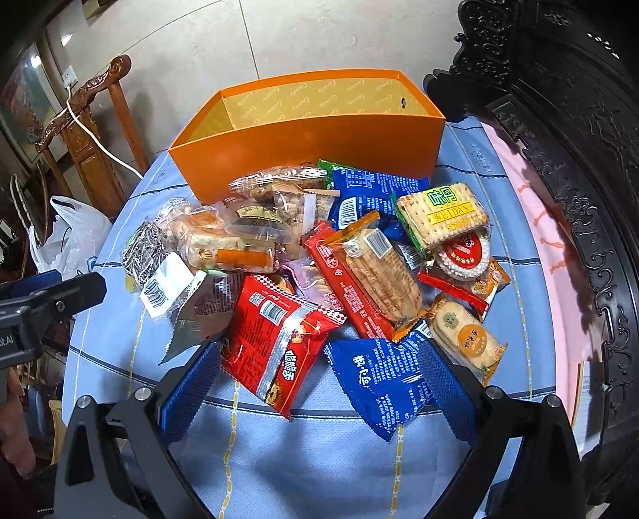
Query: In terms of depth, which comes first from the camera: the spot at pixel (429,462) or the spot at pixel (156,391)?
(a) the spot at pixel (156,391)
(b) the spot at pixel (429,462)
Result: (a)
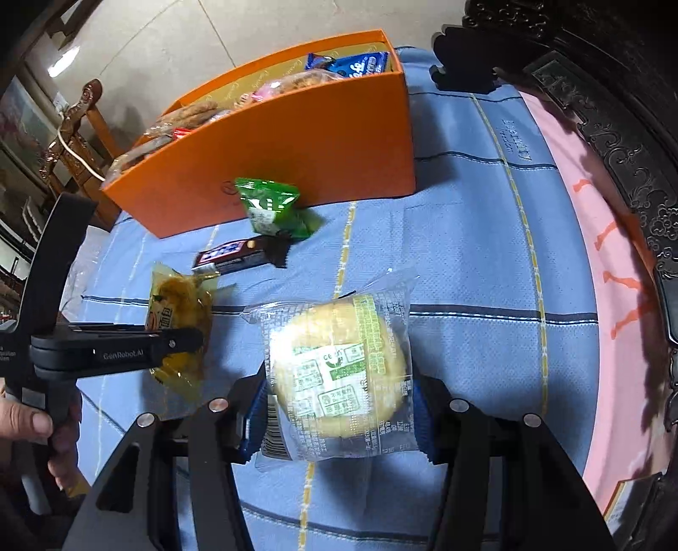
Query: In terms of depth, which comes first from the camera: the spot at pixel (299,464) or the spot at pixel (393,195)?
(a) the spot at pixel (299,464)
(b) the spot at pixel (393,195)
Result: (a)
